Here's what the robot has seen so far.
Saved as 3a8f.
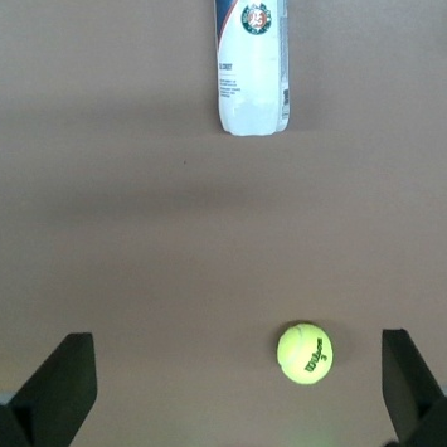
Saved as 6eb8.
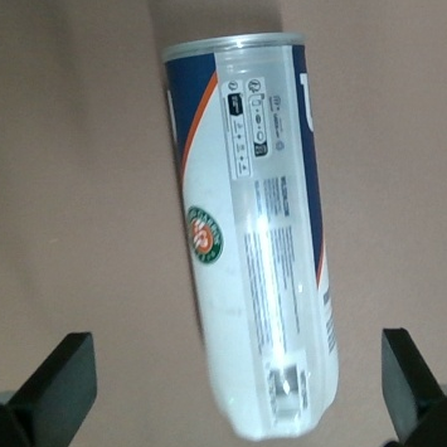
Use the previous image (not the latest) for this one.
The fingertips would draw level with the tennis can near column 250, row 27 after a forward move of 323 millimeters.
